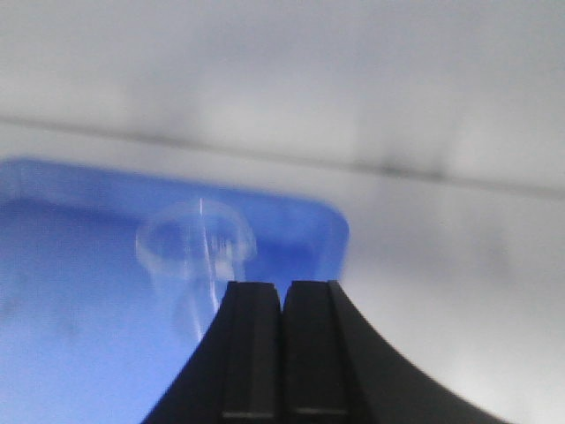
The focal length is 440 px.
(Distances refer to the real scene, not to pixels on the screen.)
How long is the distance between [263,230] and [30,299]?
0.170 m

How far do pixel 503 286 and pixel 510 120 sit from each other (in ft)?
0.494

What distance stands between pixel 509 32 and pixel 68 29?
1.340 ft

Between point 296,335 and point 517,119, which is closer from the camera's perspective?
point 296,335

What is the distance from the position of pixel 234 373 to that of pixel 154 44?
0.414 m

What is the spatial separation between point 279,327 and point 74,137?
48.5cm

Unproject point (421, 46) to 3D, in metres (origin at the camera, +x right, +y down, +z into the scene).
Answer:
(0.115, -0.124, 0.362)

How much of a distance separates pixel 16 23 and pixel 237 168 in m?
0.278

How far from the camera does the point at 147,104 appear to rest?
18.65 inches

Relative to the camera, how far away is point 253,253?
0.332 m

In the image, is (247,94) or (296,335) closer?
(296,335)

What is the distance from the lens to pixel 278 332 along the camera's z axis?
0.088 m

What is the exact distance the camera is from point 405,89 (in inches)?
15.17

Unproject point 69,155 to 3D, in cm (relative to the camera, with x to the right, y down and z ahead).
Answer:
(-22.5, -4.4, 46.8)

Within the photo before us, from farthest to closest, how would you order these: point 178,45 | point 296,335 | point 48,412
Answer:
point 178,45 → point 48,412 → point 296,335

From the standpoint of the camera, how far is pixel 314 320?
92 mm

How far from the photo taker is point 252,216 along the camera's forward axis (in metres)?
0.349

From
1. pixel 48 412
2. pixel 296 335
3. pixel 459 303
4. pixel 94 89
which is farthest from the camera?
pixel 94 89

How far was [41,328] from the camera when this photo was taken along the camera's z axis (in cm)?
28.4

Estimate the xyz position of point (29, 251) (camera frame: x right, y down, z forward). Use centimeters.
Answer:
(-19.5, 4.2, 34.3)

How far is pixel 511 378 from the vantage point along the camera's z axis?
0.251 m

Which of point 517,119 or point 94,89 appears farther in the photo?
point 94,89

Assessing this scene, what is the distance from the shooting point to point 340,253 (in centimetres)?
29.3
